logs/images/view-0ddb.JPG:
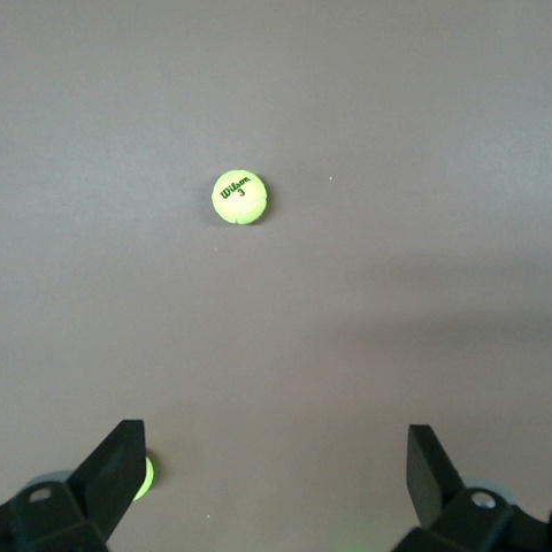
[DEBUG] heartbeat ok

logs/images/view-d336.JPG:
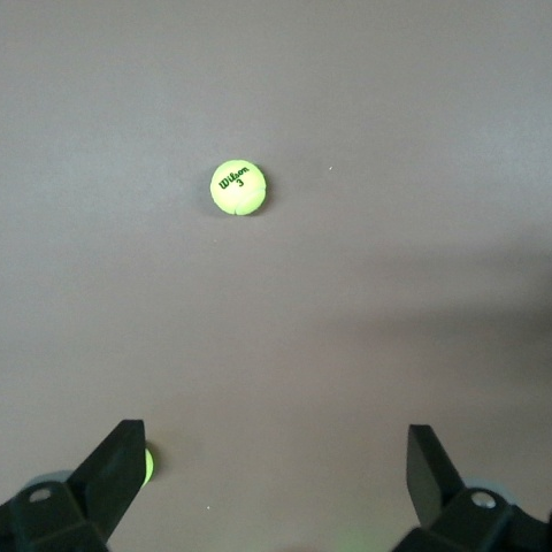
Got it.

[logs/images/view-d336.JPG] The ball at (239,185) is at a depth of 536 mm.
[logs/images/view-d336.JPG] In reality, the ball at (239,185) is 69 mm wide.
